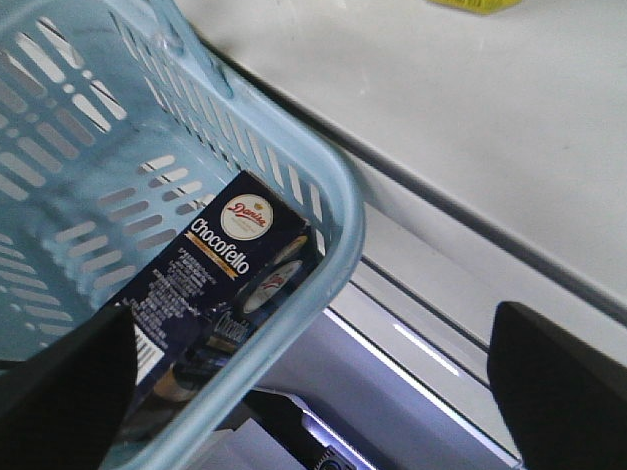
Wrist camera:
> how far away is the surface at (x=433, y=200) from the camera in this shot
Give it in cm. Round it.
Roughly 23 cm from the viewpoint.
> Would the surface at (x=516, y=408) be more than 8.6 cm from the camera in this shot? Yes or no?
Yes
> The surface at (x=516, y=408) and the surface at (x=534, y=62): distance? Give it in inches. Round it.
Approximately 7 in.
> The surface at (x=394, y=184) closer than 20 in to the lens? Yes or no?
Yes
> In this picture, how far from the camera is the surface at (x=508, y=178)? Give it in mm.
That's 218 mm.
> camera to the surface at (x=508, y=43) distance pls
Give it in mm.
I'd say 239 mm.
